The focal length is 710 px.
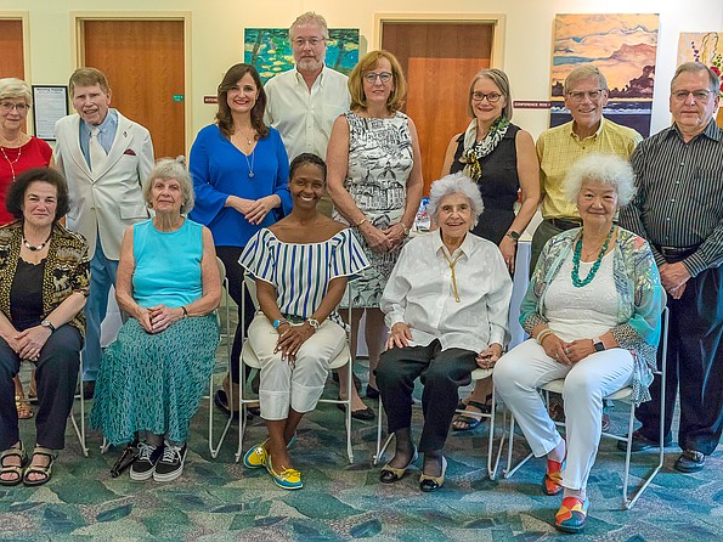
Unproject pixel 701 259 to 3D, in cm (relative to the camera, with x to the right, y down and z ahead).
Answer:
(129, -4, 272)

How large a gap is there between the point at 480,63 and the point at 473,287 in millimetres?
4006

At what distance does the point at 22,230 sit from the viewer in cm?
285

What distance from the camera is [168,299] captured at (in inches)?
112

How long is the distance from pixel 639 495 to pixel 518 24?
14.9 feet

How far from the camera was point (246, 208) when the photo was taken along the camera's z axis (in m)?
3.08

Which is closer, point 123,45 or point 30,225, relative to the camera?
point 30,225

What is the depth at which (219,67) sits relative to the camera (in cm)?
628

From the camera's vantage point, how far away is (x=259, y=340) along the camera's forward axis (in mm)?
2802

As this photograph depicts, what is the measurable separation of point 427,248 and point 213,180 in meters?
1.00

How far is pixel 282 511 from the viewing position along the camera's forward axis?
248 cm

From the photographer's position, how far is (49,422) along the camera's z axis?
2688 mm

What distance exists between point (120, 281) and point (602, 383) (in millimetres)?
1863

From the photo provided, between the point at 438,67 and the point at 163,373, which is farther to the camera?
the point at 438,67

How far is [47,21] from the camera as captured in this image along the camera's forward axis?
625 centimetres

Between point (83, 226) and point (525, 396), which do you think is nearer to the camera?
point (525, 396)

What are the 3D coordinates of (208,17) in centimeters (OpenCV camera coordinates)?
(-133, -219, 618)

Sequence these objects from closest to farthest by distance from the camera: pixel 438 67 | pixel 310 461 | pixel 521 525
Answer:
pixel 521 525 → pixel 310 461 → pixel 438 67

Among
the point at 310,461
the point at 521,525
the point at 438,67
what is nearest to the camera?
the point at 521,525

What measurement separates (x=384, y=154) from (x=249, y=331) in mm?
968

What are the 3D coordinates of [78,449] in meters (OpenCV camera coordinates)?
(-1.17, 0.74, 2.95)

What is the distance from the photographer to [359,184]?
3.17 m

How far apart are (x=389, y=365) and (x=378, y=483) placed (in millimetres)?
452
